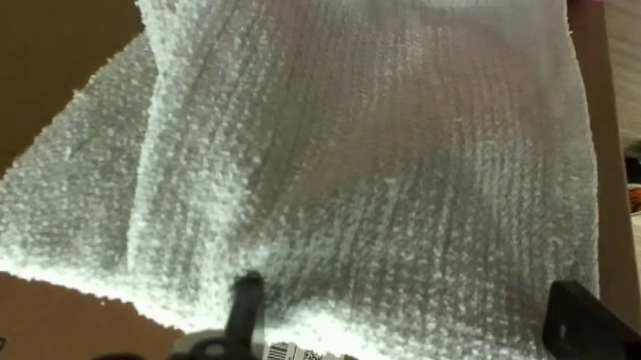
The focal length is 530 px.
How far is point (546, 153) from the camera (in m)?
0.18
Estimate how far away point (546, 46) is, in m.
0.21
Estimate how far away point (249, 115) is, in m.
0.17
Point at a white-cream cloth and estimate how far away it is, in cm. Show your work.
Location: (325, 137)
Opposite edges: (16, 160), (595, 200)
Size in the image = √((595 - 16)² + (200 - 160)²) = 580 px
True size ≈ 19.4 cm
Depth = focal length × true size / size in the image = 530 × 19.4 / 580 = 17.7 cm
